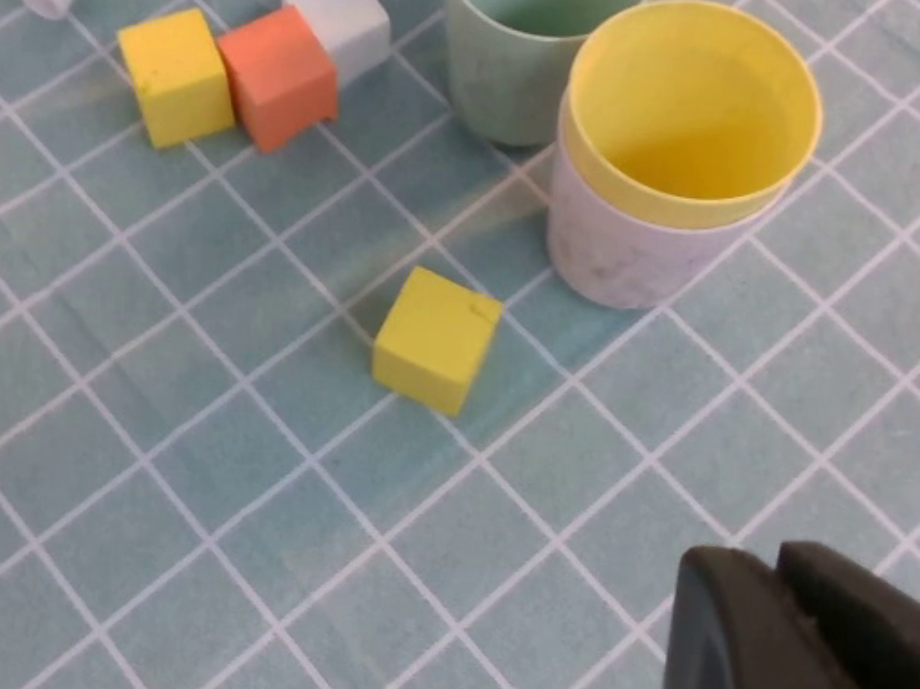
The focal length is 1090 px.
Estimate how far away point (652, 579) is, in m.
0.38
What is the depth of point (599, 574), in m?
0.38
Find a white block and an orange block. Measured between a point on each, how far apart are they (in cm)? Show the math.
White block: at (345, 13), depth: about 44.0 cm
Orange block: at (284, 80), depth: about 41.9 cm
Offset across the image: about 3.9 cm
Depth offset = 44.0 - 41.9 = 2.1 cm
Total distance = sqrt(offset across the image^2 + depth offset^2) = sqrt(3.9^2 + 2.1^2) = 4.4 cm
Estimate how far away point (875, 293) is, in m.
0.42
